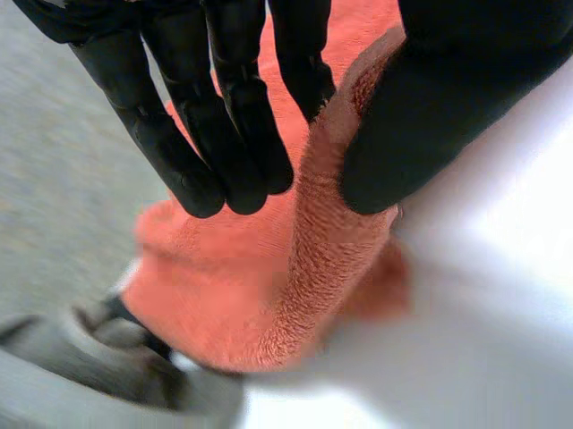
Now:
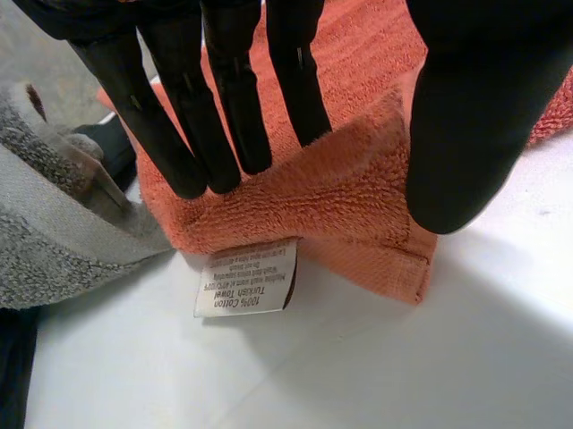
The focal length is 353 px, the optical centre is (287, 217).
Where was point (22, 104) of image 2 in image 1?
[76, 332]
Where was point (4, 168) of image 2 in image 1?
[73, 404]
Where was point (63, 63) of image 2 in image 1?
[81, 238]
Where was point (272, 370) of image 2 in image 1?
out of view
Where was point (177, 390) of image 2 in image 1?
out of view
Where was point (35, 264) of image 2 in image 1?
out of view
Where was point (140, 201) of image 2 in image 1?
[190, 366]
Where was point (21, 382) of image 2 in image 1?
out of view
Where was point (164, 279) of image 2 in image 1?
out of view
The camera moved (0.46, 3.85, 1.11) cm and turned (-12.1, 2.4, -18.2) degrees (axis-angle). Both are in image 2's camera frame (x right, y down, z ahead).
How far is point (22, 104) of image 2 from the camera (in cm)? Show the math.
Match in image 1: (76, 332)
Lens distortion: small
With the camera's turn undone = (76, 332) rotated by (12.1, -2.4, 18.2) degrees = (47, 184)
Disparity in y = 184 - 104 = 80 px
Pixels from centre = 184 - 217 = -33 px
Depth = (focal length * move down - pixels from centre * move ahead) / disparity = (353 * 3.85 - (-33) * 1.11) / 80 = (1359.05 - (-36.63)) / 80 = 1395.68 / 80 = 17.4 cm
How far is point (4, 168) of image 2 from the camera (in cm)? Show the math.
Match in image 1: (73, 404)
Lens distortion: small
With the camera's turn undone = (73, 404) rotated by (12.1, -2.4, 18.2) degrees = (32, 249)
Disparity in y = 249 - 168 = 81 px
Pixels from centre = 249 - 217 = 32 px
Depth = (focal length * move down - pixels from centre * move ahead) / disparity = (353 * 3.85 - 32 * 1.11) / 81 = (1359.05 - 35.52) / 81 = 1323.53 / 81 = 16.3 cm
